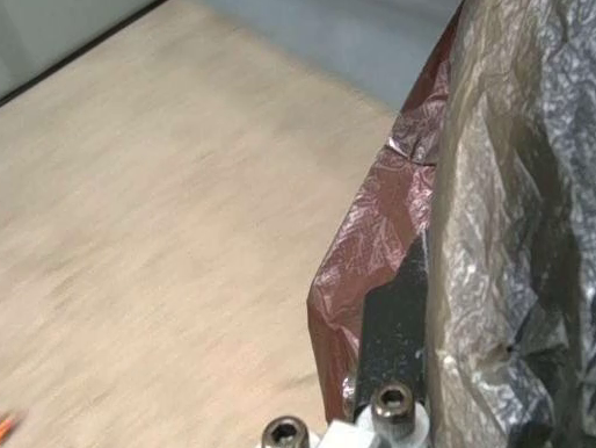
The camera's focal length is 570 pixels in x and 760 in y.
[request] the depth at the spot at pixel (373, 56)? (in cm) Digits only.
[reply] 74.6
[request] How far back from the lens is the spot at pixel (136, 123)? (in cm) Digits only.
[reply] 116.9
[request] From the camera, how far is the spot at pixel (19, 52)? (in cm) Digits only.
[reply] 141.0
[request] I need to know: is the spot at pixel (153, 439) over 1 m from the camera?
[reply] no
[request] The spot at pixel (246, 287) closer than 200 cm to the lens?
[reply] yes
